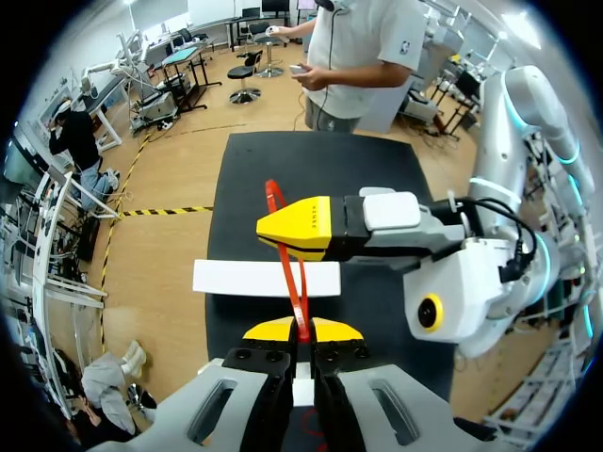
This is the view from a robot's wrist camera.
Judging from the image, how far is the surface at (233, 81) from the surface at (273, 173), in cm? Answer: Looks like 251.8 centimetres.
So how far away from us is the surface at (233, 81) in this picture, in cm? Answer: Close to 198.3 centimetres.
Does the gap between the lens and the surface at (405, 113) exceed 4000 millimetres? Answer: No.
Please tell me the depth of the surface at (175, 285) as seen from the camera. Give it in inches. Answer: Roughly 43.9 inches from the viewpoint.
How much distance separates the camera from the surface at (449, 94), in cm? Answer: Depth: 254.0 centimetres.
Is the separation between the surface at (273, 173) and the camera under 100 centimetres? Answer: Yes.
